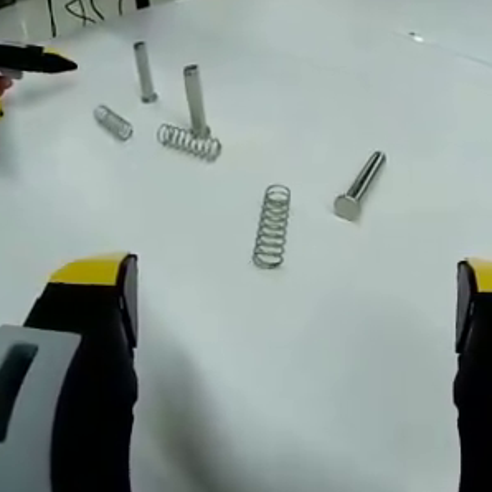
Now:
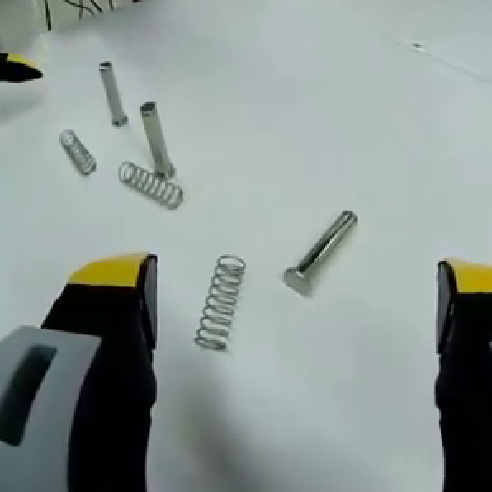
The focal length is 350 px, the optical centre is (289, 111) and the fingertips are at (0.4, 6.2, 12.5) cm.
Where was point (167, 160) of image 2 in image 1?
[204, 122]
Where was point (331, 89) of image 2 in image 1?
[342, 68]
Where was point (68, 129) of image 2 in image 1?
[101, 105]
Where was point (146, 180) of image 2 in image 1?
[184, 139]
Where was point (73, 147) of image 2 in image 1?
[108, 119]
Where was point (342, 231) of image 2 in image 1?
[376, 166]
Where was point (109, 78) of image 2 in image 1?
[142, 56]
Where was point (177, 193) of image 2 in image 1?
[216, 147]
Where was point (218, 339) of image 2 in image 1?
[273, 259]
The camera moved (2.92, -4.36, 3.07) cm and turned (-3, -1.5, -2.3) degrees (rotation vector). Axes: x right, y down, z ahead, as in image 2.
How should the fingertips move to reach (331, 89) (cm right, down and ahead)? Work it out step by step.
Match in image 1: (342, 68)
Lens distortion: small
With the camera's turn undone = (342, 68) rotated by (3, 1.5, 2.3) degrees = (354, 51)
Parallax in y = 51 - 89 = -38 px
Pixels from centre = 51 - 111 = -60 px
Depth = (focal length × move down - pixels from centre × move ahead) / parallax = (350 × (-4.36) - (-60) × 3.07) / (-38) = (-1526 - (-184.2)) / (-38) = -1341.8 / (-38) = 35.3 cm
Right of the camera = (x - centre x) × depth / focal length = (331 - 289) × 35.3 / 350 = 4.2 cm
Down from the camera = (y - centre y) × depth / focal length = (89 - 111) × 35.3 / 350 = -2.2 cm
Offset = (right, down, depth) - fingertips = (4.2, -2.2, 35.3) - (0.4, 6.2, 12.5) = (3.8, -8.4, 22.8) cm
Would closing now pinch that exact spot? no
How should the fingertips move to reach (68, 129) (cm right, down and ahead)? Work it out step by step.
Match in image 1: (101, 105)
Lens distortion: too large to triangulate
Depth ≈ 26.6 cm
Right of the camera ≈ -19.6 cm
Down from the camera ≈ 1.6 cm
Offset = (right, down, depth) - fingertips = (-19.6, 1.6, 26.6) - (0.4, 6.2, 12.5) = (-20.0, -4.6, 14.1) cm
Would closing now pinch that exact spot? no
